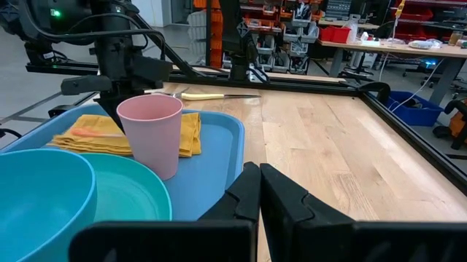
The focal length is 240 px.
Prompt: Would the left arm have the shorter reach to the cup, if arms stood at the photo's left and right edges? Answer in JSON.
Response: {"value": "yes"}

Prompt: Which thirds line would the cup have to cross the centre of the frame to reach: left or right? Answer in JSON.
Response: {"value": "right"}

